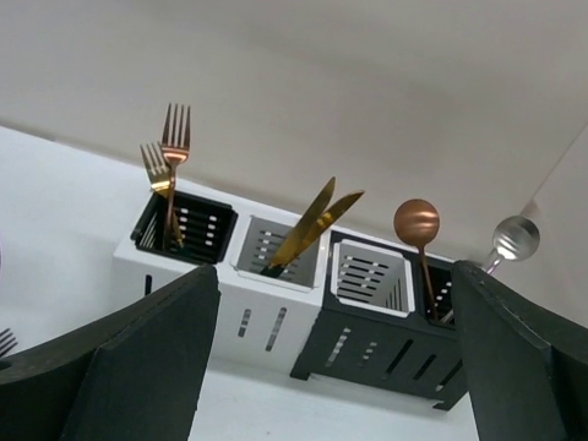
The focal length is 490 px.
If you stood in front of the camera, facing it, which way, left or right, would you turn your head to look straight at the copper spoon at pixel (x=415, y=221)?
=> Left
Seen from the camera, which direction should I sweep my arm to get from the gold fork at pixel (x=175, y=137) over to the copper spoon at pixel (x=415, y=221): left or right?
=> Right
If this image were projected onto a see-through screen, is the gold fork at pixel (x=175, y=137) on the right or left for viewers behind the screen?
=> Right
